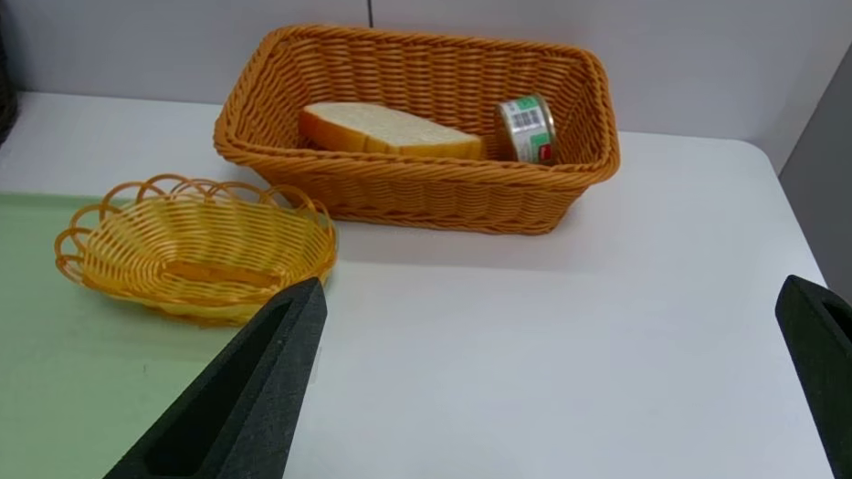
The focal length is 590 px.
Input: Which is closer: the small oval yellow wicker basket at <194, 250>, the rectangular orange wicker basket at <438, 77>? Reply in plain English.
Output: That's the small oval yellow wicker basket.
